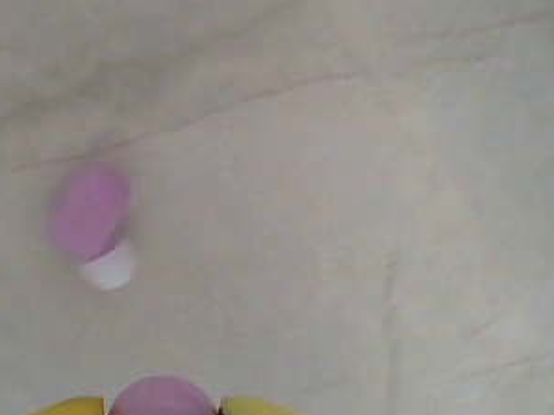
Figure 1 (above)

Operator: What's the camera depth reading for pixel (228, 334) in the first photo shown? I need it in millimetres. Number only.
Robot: 175
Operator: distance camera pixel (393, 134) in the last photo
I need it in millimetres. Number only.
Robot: 179
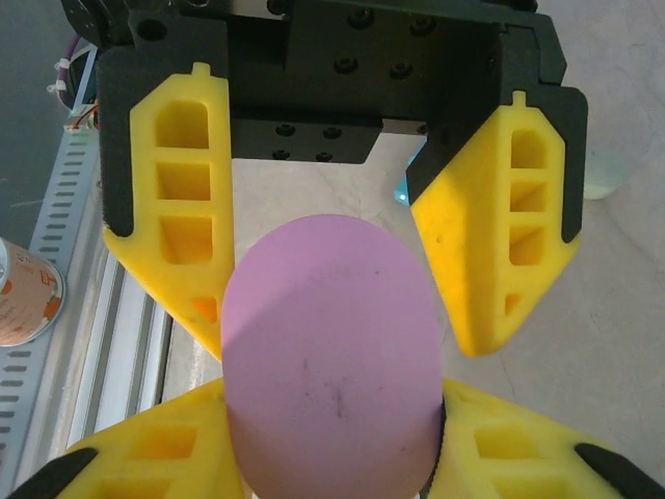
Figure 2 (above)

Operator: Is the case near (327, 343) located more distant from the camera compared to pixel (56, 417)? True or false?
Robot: false
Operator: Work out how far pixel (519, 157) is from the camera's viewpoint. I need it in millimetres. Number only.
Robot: 105
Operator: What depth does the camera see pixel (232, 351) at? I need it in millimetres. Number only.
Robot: 74
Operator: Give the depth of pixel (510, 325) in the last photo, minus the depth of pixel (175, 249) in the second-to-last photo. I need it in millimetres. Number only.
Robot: -70
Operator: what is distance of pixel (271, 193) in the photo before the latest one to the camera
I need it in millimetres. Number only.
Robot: 173
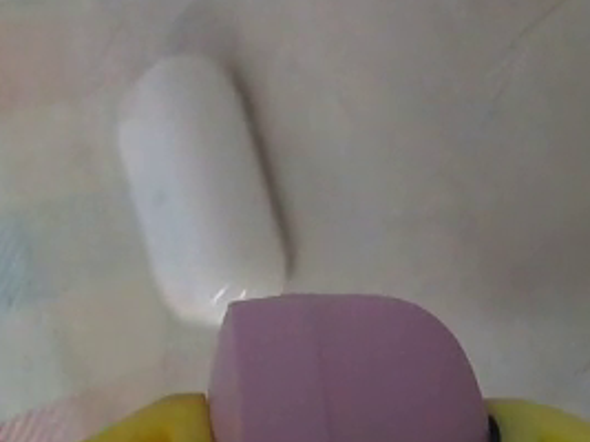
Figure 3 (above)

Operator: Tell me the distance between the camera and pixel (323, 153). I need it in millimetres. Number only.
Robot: 168
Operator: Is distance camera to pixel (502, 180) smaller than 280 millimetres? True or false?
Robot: true
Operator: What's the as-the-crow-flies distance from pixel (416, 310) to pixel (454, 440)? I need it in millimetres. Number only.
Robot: 16
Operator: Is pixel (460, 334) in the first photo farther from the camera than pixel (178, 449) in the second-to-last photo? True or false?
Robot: true
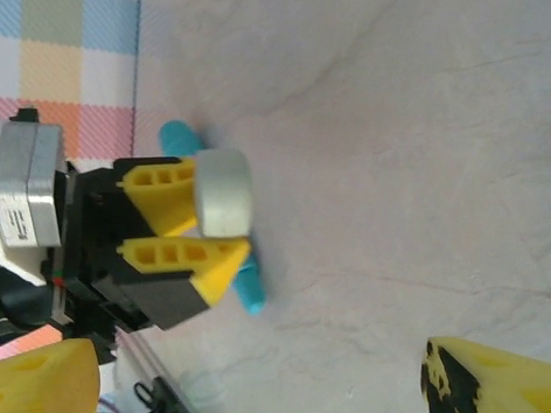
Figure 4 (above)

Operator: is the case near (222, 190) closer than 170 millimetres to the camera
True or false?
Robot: false
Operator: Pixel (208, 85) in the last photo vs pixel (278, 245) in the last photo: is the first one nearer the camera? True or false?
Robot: false
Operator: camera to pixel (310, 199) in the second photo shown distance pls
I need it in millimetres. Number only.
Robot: 363
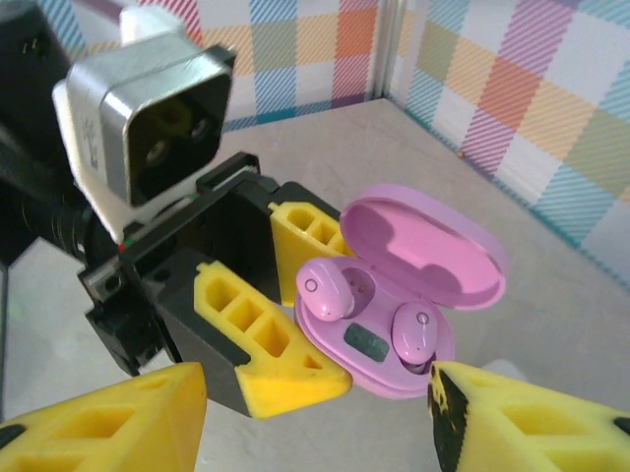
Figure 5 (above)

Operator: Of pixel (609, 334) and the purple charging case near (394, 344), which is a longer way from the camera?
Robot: pixel (609, 334)
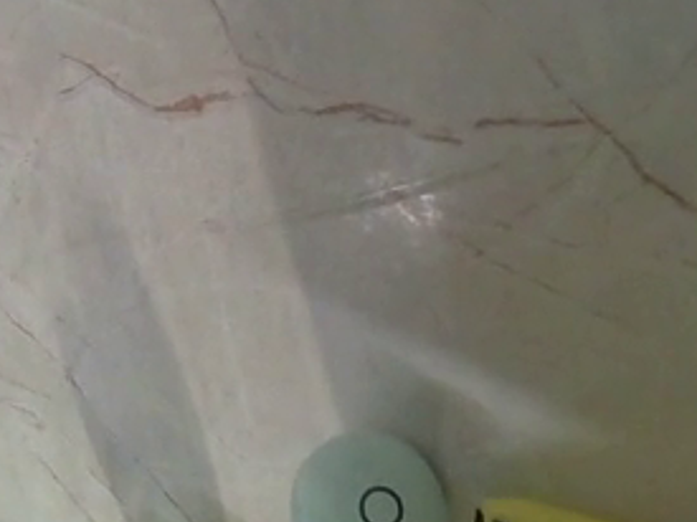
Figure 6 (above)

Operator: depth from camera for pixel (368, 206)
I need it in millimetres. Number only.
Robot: 98
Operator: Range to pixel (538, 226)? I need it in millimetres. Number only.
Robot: 87
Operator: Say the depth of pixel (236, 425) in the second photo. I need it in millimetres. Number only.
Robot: 72
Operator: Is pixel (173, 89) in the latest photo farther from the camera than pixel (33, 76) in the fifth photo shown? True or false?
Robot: false
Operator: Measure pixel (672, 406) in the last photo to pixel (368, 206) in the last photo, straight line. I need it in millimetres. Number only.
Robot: 32
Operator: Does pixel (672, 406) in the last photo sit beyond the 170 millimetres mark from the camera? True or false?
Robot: false
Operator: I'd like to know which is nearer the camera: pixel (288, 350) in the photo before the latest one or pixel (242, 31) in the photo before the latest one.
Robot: pixel (288, 350) in the photo before the latest one
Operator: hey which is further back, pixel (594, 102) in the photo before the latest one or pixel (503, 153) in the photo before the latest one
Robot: pixel (503, 153) in the photo before the latest one
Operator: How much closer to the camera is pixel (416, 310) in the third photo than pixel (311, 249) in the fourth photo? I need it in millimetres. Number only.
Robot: 266
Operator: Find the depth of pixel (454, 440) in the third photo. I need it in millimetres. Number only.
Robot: 79
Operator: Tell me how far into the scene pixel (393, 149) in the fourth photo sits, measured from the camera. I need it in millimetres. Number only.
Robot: 287
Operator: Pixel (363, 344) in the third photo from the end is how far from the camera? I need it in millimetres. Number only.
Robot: 314
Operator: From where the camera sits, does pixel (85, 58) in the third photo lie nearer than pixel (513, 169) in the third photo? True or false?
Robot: false
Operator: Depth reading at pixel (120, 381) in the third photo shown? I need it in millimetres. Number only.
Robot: 349
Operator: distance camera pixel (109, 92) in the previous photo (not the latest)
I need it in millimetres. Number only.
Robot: 98
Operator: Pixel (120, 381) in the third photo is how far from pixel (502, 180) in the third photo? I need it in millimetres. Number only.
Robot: 252
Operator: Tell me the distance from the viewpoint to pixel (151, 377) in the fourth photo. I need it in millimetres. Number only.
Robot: 674
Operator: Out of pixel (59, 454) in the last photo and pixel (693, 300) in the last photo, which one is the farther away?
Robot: pixel (59, 454) in the last photo
